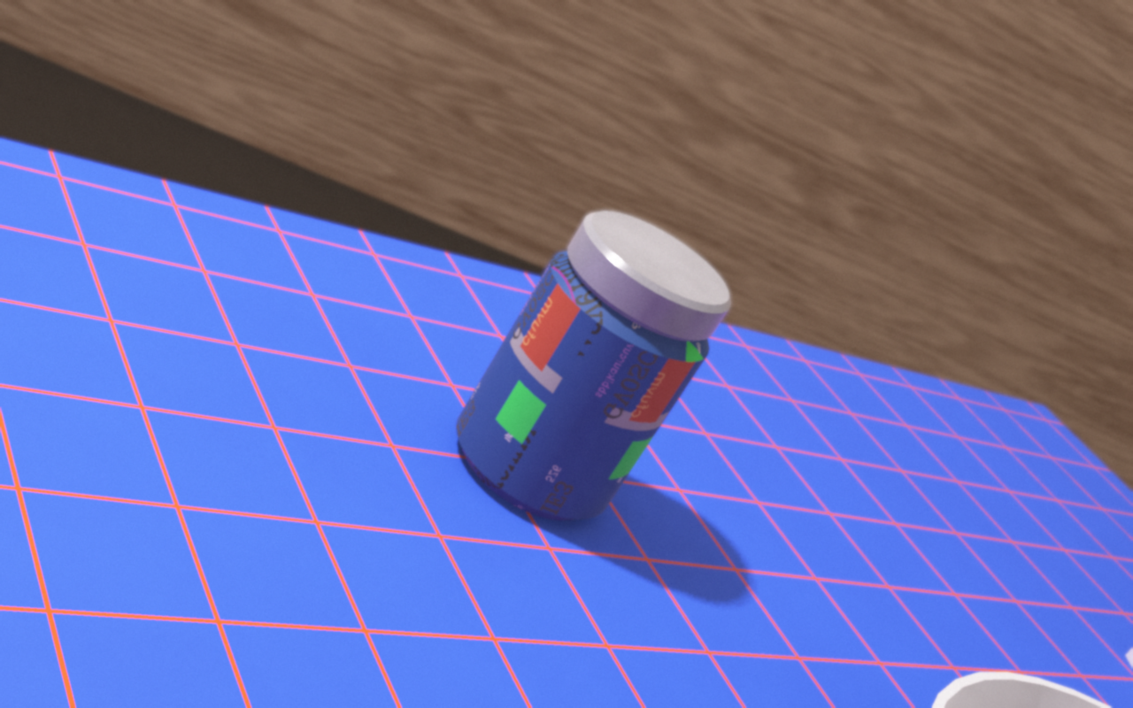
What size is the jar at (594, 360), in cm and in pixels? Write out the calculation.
Real size ≈ 10.6 cm
Endpoints: (503, 498), (675, 238)
Size in the image = √((675 - 503)² + (498 - 238)²) = 312 px
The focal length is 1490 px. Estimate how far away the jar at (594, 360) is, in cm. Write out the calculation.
Distance from the camera = focal length × real size / size in the image = 1490 × 10.6 / 312 = 50.6 cm
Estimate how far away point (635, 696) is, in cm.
45.0
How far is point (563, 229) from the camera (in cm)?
330.5
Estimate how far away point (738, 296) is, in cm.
347.1
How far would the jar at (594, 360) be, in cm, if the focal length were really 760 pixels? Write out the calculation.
Distance from the camera = focal length × real size / size in the image = 760 × 10.6 / 312 = 25.8 cm
